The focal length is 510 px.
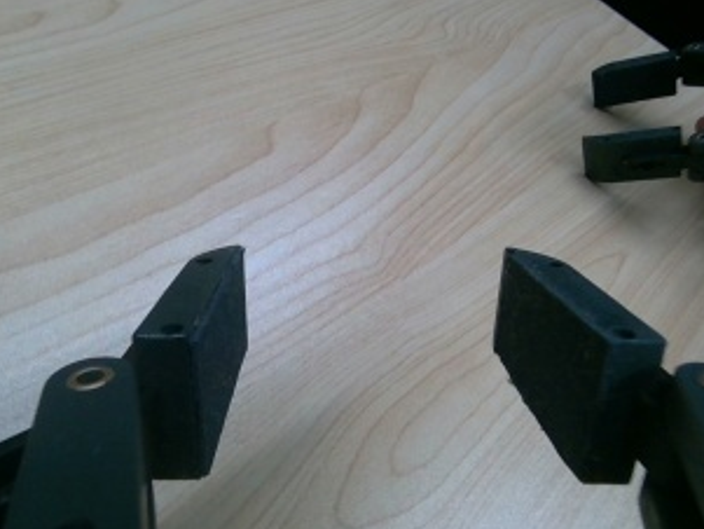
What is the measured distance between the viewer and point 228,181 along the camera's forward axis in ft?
0.608

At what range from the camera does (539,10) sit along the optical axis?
13.94 inches

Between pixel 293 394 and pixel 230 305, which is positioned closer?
pixel 230 305

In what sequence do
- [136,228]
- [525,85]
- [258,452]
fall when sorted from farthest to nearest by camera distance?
[525,85], [136,228], [258,452]

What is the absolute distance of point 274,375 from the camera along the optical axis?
0.495ft

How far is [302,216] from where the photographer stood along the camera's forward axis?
18.7 cm

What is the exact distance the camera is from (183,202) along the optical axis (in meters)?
0.174

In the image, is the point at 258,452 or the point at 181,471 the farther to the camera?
the point at 258,452

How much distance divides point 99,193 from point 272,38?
123mm

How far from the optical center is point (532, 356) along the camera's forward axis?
0.302ft

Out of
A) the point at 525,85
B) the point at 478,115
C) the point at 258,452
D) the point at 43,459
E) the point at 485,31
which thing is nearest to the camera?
the point at 43,459

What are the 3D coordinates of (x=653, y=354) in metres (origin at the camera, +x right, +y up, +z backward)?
(0.041, -0.012, -0.072)

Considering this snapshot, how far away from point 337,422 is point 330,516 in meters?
0.025

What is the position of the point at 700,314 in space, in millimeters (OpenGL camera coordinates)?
(151, -22, -229)

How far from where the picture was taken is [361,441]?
149 millimetres

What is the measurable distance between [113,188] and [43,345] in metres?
0.059

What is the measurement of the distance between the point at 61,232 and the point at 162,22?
0.122 m

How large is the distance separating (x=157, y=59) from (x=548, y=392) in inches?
7.85

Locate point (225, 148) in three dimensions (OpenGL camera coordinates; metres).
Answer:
(-0.049, 0.045, -0.194)

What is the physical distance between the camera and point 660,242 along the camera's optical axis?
0.249 meters

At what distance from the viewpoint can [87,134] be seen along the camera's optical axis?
0.177 m

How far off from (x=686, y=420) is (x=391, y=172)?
16.5 cm

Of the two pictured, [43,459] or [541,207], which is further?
[541,207]
